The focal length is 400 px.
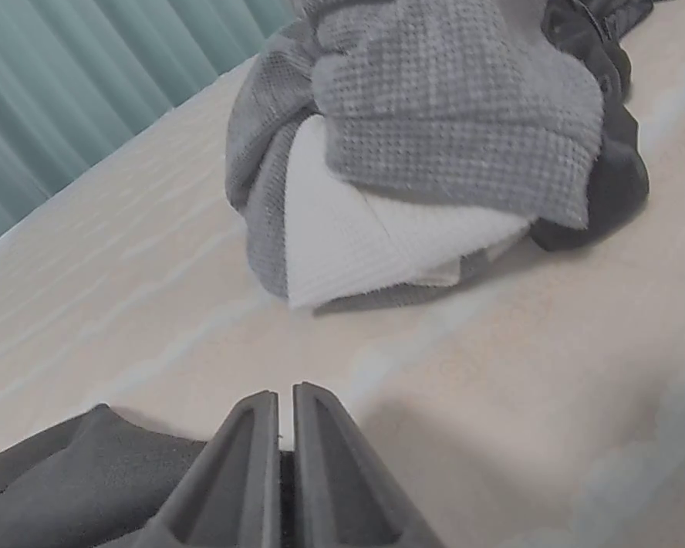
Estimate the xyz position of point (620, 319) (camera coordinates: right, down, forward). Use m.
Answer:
(0.082, 0.016, 0.109)

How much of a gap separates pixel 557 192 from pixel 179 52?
1333mm

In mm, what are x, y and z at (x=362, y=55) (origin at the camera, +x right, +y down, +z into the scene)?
(7, -61, 102)

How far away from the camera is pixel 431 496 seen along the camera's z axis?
0.103 m

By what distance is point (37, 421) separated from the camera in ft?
0.649

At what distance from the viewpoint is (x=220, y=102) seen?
640 millimetres

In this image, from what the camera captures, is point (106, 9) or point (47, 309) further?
point (106, 9)

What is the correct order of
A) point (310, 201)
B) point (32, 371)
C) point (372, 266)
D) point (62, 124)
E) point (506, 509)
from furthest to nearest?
point (62, 124), point (32, 371), point (310, 201), point (372, 266), point (506, 509)

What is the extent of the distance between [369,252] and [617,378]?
8.2 centimetres

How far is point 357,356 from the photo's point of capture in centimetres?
14.6

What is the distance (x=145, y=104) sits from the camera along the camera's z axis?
113.2cm

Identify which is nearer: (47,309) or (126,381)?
(126,381)

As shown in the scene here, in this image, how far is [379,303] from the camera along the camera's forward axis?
15.5cm

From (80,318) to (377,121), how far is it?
279 millimetres

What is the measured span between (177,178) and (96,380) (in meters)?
0.272

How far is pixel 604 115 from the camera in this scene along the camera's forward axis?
11.7cm

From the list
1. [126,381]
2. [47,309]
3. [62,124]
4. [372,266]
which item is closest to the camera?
[372,266]

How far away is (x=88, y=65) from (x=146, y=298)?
4.012ft

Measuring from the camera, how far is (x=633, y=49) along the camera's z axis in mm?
181

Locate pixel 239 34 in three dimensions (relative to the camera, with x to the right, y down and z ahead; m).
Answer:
(-0.325, -0.780, 1.120)

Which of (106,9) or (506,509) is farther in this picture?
(106,9)

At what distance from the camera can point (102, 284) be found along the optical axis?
29.9 centimetres

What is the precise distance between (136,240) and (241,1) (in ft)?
3.702
